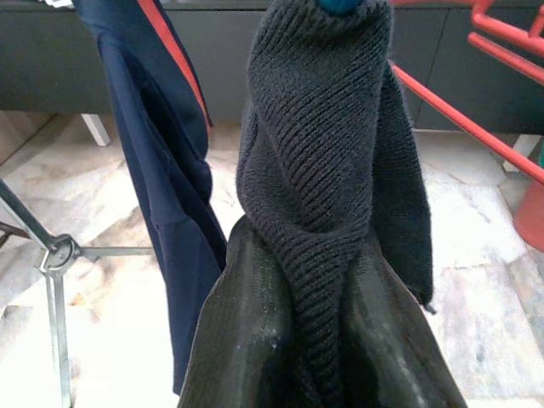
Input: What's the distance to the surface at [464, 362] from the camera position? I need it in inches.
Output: approximately 29.7 inches
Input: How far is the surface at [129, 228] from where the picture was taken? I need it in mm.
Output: approximately 1080 millimeters
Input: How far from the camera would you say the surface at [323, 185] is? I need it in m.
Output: approximately 0.064 meters
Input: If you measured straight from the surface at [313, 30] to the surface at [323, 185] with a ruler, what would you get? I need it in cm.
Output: approximately 2.8 centimeters
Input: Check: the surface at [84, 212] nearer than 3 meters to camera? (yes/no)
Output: yes
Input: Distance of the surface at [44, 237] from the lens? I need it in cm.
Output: approximately 69.6 centimeters
